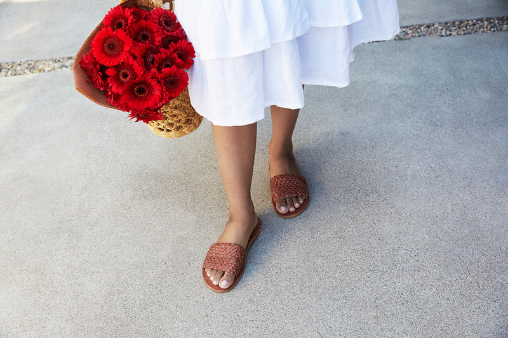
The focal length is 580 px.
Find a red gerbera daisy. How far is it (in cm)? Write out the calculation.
Pixel: (111, 46)
Endpoints: (93, 50), (131, 42)
Span in pixels = sqrt((131 - 93)^2 + (50 - 42)^2) = 39 px
Actual span: about 8.3 cm
Depth = focal length * actual span / span in pixels = 580 * 8.3 / 39 = 123.4 cm
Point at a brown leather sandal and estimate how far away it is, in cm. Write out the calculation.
Pixel: (228, 259)
Endpoints: (206, 285), (260, 219)
Span in pixels = sqrt((260 - 206)^2 + (285 - 219)^2) = 85 px
Actual span: about 21.9 cm
Depth = focal length * actual span / span in pixels = 580 * 21.9 / 85 = 149.4 cm
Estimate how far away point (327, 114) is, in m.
1.977
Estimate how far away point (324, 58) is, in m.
1.342
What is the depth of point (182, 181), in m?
1.778
